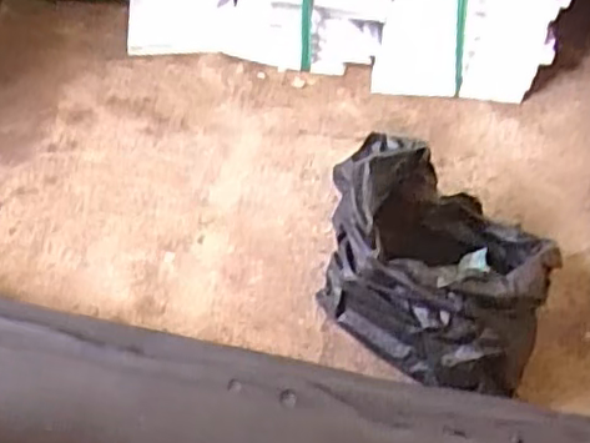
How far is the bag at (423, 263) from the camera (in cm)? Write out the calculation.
Endpoints: (332, 176), (536, 332)
Physical size ≈ 19.3 cm
Size in the image = √((536 - 332)² + (332 - 176)²) = 257 px
Focal length ≈ 780 px
Depth = focal length × physical size / size in the image = 780 × 19.3 / 257 = 58.6 cm
